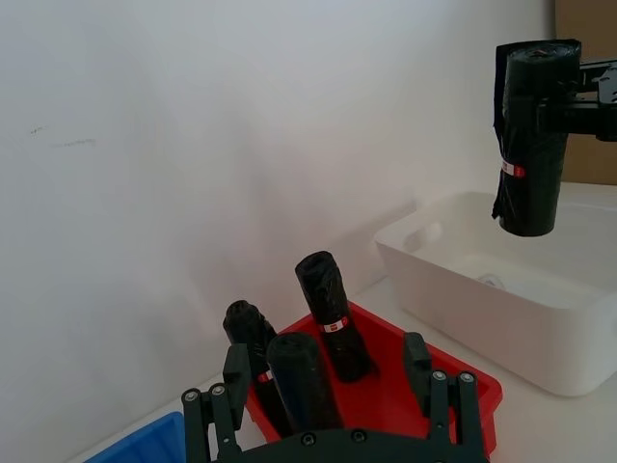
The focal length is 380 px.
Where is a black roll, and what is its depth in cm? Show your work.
Pixel: (304, 381)
Edge pixels: (278, 391), (327, 375)
Size in pixels = sqrt((327 - 278)**2 + (391 - 375)**2) = 52 px
True size ~ 3.9 cm
Distance from the camera = focal length * true size / size in pixels = 380 * 3.9 / 52 = 28.5 cm
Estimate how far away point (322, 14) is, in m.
0.52
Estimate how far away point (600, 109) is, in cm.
22.8
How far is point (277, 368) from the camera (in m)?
0.28
